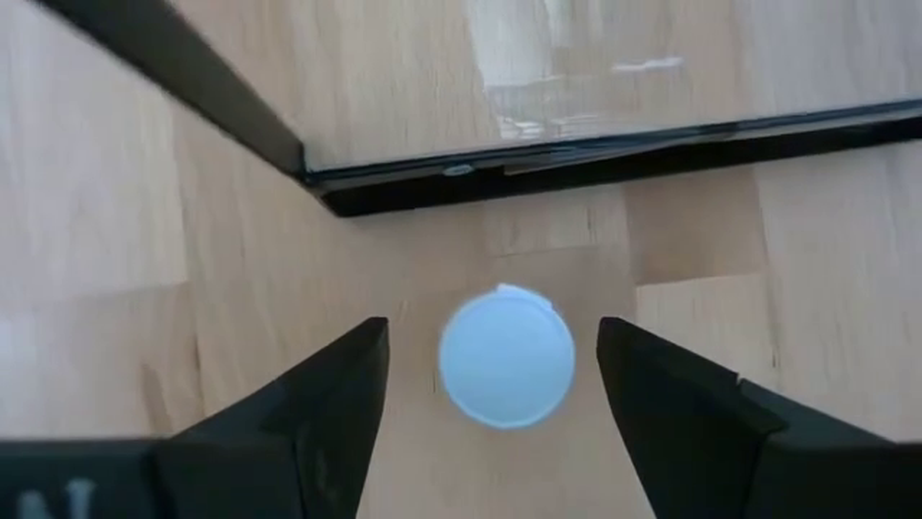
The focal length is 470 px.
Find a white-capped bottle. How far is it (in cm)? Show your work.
Location: (504, 358)
Opposite edges: (468, 302), (545, 417)
Size in the image = sqrt((545 - 468)^2 + (417 - 302)^2) = 138 px
True size: about 2.6 cm
Depth = focal length * true size / size in the image = 470 * 2.6 / 138 = 8.9 cm
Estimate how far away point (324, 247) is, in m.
0.147
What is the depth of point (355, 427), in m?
0.078
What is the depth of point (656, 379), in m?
0.082
